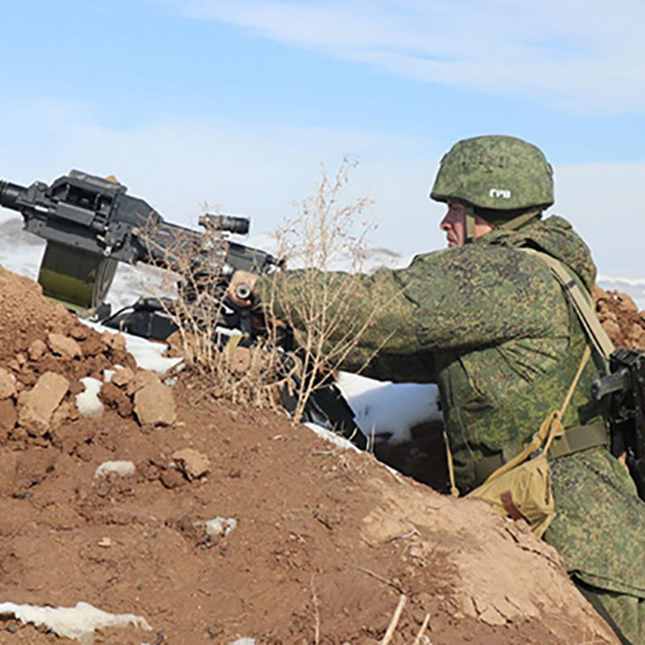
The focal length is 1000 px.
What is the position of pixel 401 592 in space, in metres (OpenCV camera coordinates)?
(0.24, 0.82, 3.04)

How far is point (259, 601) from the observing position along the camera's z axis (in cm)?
295

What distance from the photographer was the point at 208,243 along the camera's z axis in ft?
15.5

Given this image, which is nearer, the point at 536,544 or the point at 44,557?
the point at 44,557

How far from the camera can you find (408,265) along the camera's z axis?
4.48 metres

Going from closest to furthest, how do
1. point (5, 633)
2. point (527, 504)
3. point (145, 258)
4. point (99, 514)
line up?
point (5, 633) < point (99, 514) < point (527, 504) < point (145, 258)

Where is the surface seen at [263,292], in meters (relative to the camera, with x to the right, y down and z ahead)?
(-0.26, -0.14, 4.51)

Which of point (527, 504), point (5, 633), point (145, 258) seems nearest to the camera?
point (5, 633)

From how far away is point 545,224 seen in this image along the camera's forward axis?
15.3 ft

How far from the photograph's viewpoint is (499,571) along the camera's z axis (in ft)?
10.9

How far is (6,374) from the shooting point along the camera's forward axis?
3777 mm

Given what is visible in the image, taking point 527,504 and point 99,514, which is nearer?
point 99,514

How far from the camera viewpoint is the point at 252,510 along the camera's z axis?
3.38 meters

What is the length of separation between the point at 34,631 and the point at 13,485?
95 centimetres

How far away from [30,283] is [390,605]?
230 centimetres

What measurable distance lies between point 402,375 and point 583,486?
1.09 meters

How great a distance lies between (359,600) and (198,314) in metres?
1.91

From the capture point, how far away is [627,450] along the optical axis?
4.51 m

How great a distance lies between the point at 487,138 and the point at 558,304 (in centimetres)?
100

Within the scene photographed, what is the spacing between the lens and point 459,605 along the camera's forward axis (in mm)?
3059

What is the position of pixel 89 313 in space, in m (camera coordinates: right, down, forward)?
(-1.35, -0.05, 5.81)

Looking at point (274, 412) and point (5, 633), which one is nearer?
point (5, 633)

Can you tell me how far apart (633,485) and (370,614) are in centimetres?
195
